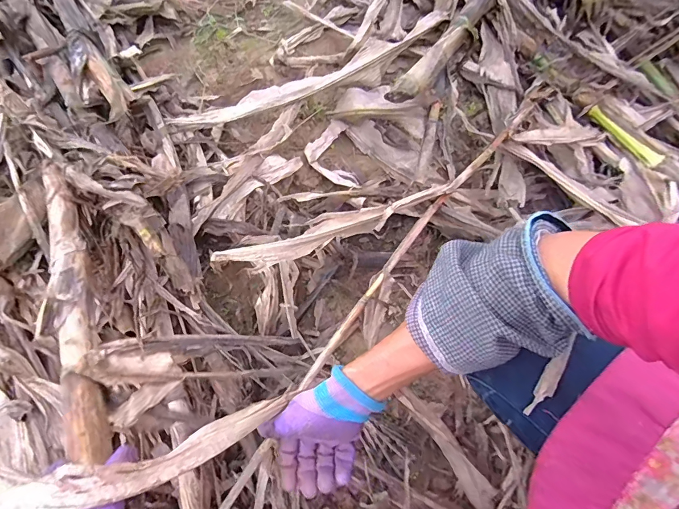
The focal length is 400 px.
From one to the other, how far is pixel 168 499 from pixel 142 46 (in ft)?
2.996

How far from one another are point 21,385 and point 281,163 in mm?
519

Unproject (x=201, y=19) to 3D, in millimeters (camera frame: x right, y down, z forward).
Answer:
(-326, -555, 906)

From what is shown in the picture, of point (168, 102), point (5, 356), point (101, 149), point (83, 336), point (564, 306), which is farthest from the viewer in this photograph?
point (168, 102)

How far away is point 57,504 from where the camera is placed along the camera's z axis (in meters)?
0.278

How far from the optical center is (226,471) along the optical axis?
56.7 cm

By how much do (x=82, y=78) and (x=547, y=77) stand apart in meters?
0.886

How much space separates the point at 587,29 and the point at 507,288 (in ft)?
2.869

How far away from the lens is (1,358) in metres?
0.523

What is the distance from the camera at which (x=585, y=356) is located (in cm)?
35.7

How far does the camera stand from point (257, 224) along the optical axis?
717 millimetres

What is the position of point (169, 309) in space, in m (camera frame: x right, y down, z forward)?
(-0.261, 0.083, 0.594)

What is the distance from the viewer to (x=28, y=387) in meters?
0.515

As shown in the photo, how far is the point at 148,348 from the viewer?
458 mm

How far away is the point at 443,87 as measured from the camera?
74.8 centimetres

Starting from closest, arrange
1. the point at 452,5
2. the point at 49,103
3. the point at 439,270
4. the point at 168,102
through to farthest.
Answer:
the point at 439,270
the point at 49,103
the point at 168,102
the point at 452,5

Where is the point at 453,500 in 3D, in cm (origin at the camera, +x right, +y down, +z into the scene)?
(16.1, 35.0, 58.1)

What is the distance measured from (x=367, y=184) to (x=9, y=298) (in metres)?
0.617

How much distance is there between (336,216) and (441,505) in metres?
0.411

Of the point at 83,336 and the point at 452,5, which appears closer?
the point at 83,336

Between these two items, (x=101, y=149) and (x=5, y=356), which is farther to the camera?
(x=101, y=149)

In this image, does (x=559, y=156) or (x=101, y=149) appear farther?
(x=559, y=156)

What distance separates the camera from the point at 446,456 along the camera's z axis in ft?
1.933
